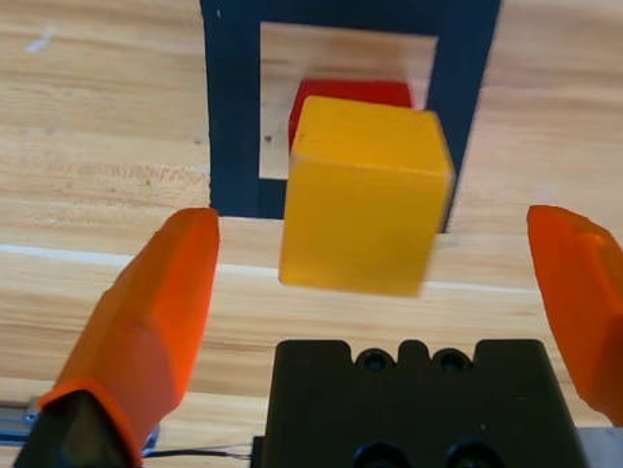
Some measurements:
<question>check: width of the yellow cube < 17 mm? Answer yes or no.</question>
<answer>No</answer>
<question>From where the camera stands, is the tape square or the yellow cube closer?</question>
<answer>yellow cube</answer>
